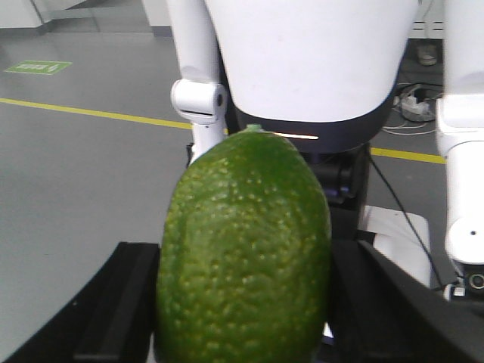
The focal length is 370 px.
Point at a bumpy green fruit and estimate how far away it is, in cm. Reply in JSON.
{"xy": [243, 291], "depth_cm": 9.6}
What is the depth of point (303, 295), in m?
0.101
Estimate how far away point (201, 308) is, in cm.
9.7
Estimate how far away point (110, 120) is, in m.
2.639
